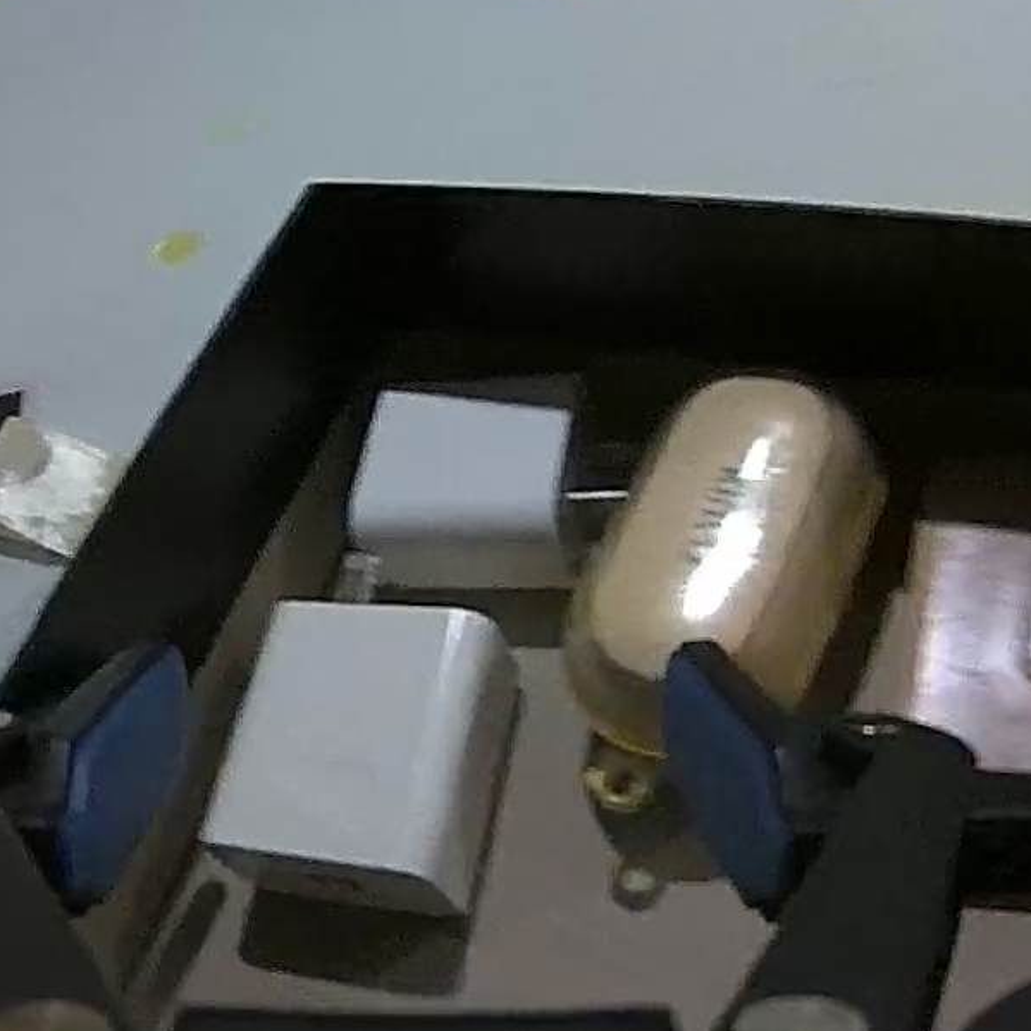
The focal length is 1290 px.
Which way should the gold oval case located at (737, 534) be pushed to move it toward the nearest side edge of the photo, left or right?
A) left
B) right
B) right
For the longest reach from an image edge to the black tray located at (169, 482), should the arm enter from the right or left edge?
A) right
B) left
A) right
